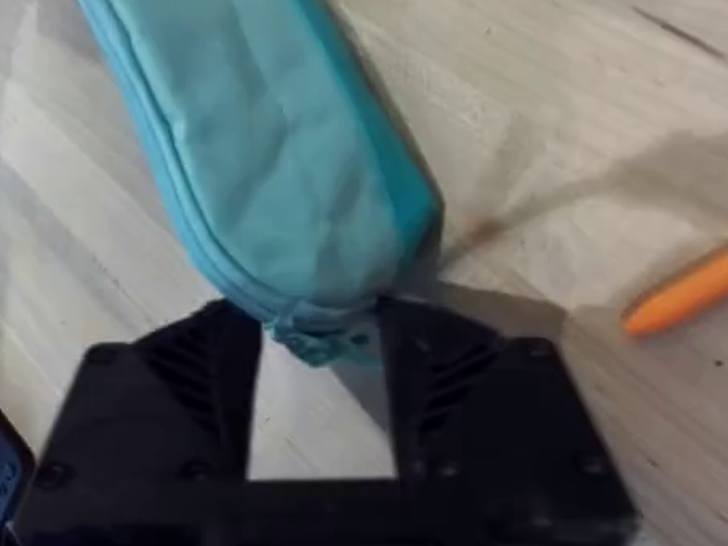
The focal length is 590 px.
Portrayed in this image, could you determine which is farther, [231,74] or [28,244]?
[28,244]

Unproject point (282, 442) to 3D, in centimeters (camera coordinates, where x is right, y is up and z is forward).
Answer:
(-3.9, -8.1, 27.7)

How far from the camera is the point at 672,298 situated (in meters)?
0.191

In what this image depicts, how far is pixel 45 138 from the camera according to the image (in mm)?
329

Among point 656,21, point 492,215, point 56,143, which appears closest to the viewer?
point 656,21

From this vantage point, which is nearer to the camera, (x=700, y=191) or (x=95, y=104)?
(x=700, y=191)

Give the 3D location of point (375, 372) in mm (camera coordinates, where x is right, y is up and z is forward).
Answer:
(4, -42, 250)

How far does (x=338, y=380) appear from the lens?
258 millimetres

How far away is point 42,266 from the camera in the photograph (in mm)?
343

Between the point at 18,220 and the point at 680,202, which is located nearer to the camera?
the point at 680,202

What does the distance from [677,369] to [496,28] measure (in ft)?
0.430

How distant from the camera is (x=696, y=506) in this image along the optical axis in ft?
0.665

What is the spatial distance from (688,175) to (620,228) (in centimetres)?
2.5

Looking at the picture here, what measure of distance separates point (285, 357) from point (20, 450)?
22.6 centimetres

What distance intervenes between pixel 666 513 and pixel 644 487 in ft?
0.033

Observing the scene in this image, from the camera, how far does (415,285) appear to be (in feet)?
0.777

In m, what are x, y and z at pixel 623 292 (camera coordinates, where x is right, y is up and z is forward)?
(0.086, -0.006, 0.204)

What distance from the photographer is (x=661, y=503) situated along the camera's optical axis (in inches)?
8.16

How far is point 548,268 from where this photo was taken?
21.4 cm

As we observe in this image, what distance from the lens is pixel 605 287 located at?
206 mm

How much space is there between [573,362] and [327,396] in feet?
0.344

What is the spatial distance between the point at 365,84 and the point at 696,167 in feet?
0.394

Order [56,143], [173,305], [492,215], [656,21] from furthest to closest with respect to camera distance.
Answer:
[56,143]
[173,305]
[492,215]
[656,21]
